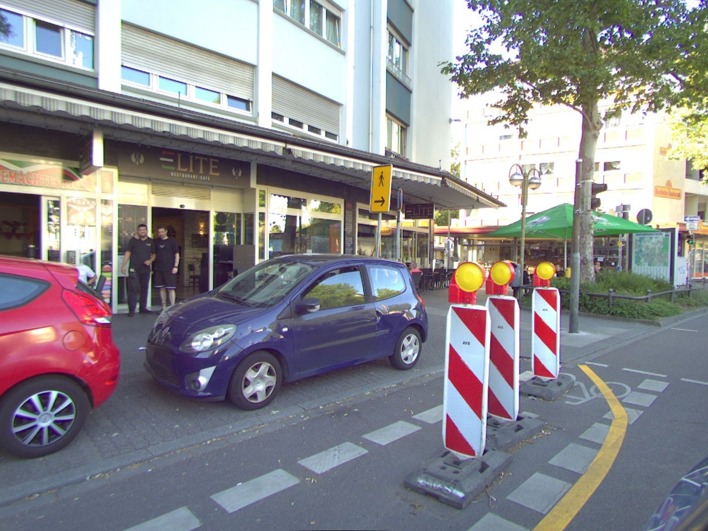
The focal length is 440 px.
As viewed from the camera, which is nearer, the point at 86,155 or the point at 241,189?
the point at 86,155

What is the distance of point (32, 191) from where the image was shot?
770cm

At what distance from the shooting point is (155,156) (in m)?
9.13

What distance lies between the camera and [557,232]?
18401 millimetres

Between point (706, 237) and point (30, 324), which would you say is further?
point (706, 237)

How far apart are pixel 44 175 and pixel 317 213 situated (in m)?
6.63

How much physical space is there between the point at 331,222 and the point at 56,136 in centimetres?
763

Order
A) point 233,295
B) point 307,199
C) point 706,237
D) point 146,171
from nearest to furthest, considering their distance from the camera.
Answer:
1. point 233,295
2. point 146,171
3. point 307,199
4. point 706,237

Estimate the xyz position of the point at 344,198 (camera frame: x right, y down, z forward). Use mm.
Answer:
(-290, -2002, 13635)

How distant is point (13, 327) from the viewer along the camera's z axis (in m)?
3.06

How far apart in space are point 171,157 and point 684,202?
35.0 metres

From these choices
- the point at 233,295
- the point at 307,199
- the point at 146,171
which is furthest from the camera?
the point at 307,199

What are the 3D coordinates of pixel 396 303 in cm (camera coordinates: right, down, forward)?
(54, 47, 569)

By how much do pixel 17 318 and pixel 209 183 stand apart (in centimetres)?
803

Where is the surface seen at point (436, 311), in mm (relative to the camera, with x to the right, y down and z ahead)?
(2044, 1102, 11071)

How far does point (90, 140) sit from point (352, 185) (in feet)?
26.5

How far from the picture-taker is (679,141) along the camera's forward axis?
27.3 metres

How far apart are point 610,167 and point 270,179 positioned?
34.1 metres

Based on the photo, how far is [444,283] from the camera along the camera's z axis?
73.0ft

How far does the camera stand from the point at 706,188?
33.0 meters

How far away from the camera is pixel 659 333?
882 cm

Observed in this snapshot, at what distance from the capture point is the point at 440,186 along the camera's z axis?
15095 mm

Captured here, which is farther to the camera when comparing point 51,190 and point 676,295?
point 676,295
